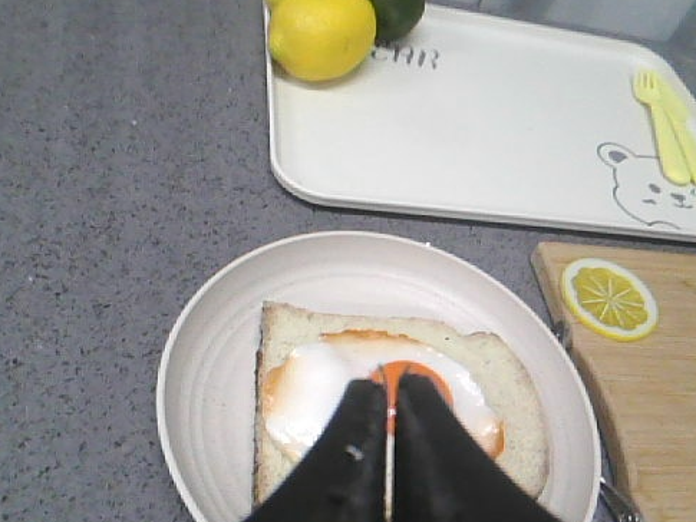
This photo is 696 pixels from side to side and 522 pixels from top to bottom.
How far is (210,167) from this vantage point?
42.7 centimetres

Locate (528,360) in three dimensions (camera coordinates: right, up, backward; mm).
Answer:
(93, -51, -359)

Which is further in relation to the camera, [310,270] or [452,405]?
[310,270]

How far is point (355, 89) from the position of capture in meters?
0.518

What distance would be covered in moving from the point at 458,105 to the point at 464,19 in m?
0.130

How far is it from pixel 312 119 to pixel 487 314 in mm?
190

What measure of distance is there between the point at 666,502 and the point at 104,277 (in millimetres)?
288

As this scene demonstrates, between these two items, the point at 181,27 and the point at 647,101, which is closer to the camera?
the point at 181,27

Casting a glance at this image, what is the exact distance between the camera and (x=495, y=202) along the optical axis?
46.4 centimetres

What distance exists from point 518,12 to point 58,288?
55.6 centimetres

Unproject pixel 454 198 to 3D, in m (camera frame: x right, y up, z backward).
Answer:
(0.070, 0.041, -0.458)

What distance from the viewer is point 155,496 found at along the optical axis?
288mm

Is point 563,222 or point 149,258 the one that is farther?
point 563,222

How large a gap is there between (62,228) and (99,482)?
141 mm

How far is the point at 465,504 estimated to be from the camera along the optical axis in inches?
3.05

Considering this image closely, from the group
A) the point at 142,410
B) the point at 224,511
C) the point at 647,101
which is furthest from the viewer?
the point at 647,101

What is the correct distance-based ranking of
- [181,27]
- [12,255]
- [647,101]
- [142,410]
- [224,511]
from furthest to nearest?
[647,101] > [181,27] > [12,255] > [142,410] > [224,511]

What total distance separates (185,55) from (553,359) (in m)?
0.326

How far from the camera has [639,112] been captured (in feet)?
1.942

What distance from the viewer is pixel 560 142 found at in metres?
0.534

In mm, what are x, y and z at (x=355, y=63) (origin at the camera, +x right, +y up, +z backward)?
(5, 141, -505)

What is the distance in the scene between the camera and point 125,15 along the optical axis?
519mm

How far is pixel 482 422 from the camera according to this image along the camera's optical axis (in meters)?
0.317
